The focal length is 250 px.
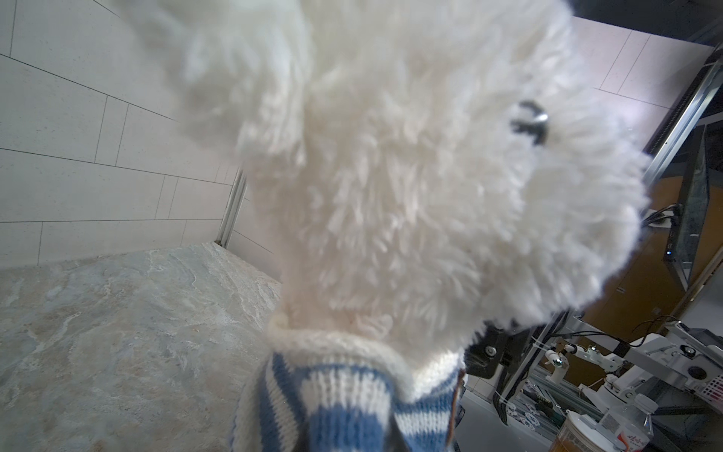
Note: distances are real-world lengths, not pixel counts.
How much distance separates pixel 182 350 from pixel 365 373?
0.517 metres

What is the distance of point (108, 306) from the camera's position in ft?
1.548

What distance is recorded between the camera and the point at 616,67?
587mm

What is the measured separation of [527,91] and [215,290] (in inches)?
28.26

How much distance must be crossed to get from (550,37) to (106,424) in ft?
1.677

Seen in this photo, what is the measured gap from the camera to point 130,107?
540 mm

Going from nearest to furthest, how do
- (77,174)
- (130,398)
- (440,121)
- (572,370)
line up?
(440,121)
(130,398)
(77,174)
(572,370)

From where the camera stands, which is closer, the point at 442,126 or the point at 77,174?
the point at 442,126

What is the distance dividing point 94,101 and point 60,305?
0.357 metres

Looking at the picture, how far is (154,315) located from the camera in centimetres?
49.9

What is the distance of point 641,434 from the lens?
55.5 cm

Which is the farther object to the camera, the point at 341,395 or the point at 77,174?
the point at 77,174

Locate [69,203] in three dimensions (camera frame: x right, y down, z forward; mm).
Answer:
(-566, -73, 511)

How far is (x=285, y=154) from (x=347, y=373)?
0.180ft

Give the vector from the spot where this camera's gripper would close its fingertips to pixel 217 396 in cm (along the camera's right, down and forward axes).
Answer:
(-21.3, 18.5, 31.8)

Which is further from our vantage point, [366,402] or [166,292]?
[166,292]

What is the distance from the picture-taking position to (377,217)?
0.215 ft

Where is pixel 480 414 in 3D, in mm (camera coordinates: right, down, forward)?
(345, 423, 658)

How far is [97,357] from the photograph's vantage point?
38.3 cm

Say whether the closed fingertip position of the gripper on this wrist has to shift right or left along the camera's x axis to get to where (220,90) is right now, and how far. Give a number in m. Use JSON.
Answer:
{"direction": "left", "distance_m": 0.026}

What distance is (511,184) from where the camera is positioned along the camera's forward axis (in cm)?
6.6

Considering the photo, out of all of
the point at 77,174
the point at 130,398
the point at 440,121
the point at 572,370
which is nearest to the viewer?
the point at 440,121

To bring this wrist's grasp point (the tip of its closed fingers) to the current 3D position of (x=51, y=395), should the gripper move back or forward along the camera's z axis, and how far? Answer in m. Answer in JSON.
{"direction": "forward", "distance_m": 0.224}

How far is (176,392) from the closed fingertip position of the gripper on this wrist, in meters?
0.430

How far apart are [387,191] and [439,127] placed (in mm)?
19

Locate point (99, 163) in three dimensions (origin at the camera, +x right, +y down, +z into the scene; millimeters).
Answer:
(-524, -154, 531)

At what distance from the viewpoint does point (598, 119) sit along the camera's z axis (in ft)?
0.217
